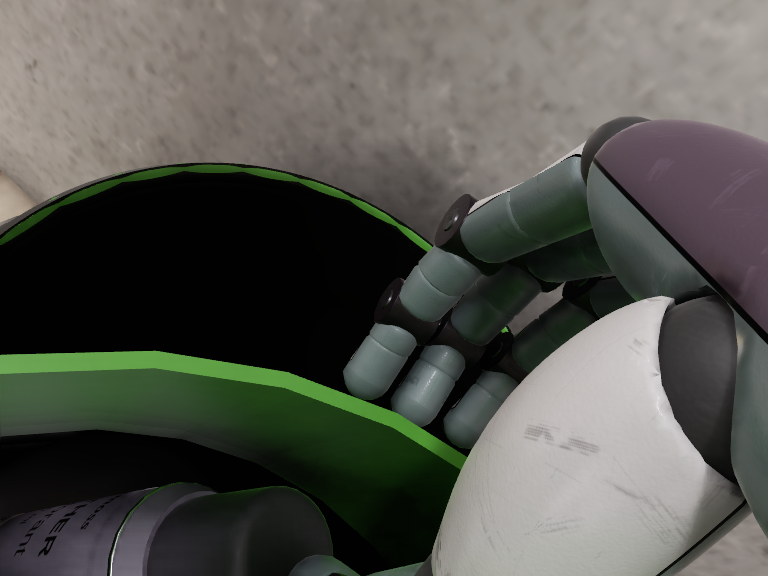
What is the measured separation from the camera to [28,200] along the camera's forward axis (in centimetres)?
52.7

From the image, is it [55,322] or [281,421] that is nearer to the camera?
[281,421]

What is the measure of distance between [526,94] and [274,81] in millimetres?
130

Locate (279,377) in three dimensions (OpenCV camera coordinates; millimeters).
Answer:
(-19, 16, 131)

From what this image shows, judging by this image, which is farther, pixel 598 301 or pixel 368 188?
pixel 368 188

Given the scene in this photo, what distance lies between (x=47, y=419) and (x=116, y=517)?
46 mm

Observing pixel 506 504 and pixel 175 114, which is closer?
pixel 506 504

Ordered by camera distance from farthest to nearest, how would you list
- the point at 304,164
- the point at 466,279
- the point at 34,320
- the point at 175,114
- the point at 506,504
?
1. the point at 175,114
2. the point at 304,164
3. the point at 34,320
4. the point at 466,279
5. the point at 506,504

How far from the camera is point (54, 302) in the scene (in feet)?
0.942

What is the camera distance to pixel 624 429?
0.080 m

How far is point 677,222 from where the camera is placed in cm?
9.2

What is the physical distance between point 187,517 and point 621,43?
21.9 cm

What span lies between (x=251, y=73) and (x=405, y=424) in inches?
10.38

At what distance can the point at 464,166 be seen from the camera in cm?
32.7

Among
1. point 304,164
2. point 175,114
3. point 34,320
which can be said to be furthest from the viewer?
point 175,114

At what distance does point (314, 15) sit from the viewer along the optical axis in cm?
31.8

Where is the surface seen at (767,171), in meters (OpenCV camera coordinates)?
(0.048, -0.015, 0.089)

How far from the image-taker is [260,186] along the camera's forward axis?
0.284 m

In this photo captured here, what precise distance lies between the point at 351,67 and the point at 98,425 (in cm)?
20.4

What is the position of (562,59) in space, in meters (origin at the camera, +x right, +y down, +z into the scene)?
(0.070, -0.089, 0.276)

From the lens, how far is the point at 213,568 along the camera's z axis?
0.544 ft

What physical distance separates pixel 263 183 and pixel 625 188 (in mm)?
199

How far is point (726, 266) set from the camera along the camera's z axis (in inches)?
3.19
